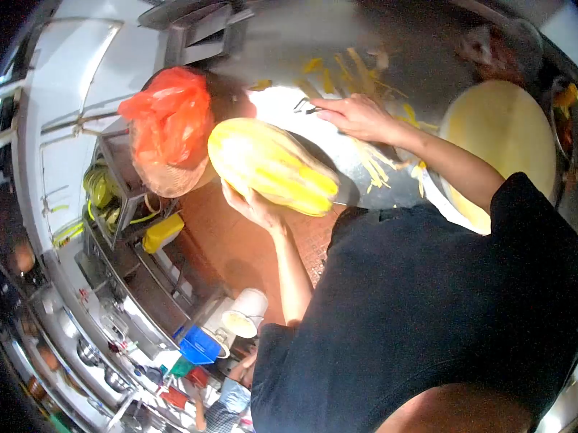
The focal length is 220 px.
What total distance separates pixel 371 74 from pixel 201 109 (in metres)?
0.408

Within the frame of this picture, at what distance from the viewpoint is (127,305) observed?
214.3 cm

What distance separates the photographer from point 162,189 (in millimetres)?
638

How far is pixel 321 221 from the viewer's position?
1583mm

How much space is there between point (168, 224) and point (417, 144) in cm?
202.1

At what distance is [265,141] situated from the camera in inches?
16.27

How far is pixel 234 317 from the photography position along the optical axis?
166.0 centimetres

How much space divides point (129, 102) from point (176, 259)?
7.173 feet

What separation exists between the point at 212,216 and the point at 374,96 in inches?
63.85

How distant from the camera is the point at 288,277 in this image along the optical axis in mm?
464

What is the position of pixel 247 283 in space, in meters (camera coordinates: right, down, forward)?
(-0.372, 0.588, 1.889)

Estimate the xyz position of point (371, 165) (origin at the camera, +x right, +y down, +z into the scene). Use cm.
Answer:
(20.2, -12.7, 51.4)

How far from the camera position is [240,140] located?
0.409 m

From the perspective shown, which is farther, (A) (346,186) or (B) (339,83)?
(A) (346,186)

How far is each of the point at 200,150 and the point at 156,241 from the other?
1643 mm

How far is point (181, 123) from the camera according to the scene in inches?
16.43

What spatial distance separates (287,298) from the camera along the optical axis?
462 mm

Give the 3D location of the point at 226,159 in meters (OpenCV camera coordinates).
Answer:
(-0.124, -0.111, 0.420)

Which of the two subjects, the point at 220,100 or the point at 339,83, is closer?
the point at 339,83

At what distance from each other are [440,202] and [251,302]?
1.560 meters
